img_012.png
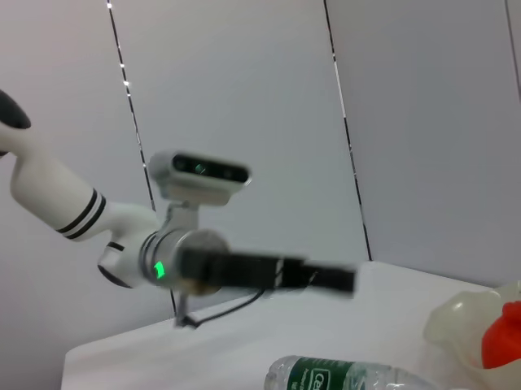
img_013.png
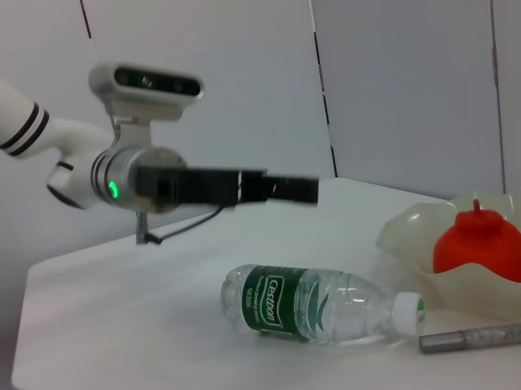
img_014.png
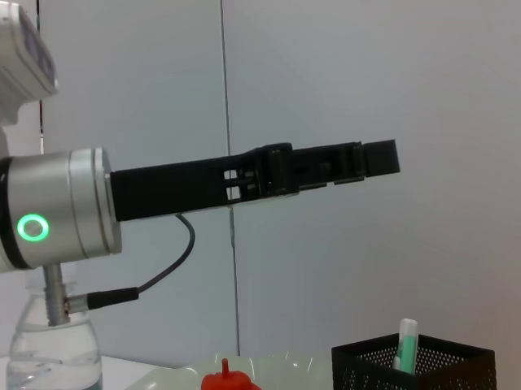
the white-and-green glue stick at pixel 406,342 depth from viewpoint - 12 inches
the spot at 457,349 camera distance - 12 inches
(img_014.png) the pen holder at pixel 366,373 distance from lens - 11 inches
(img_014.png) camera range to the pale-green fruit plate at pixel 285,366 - 19 inches
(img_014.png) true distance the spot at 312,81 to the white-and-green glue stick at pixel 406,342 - 13 inches
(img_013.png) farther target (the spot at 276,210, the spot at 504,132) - the spot at 276,210
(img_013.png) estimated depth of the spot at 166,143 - 35 inches
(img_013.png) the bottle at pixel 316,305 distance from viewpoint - 16 inches
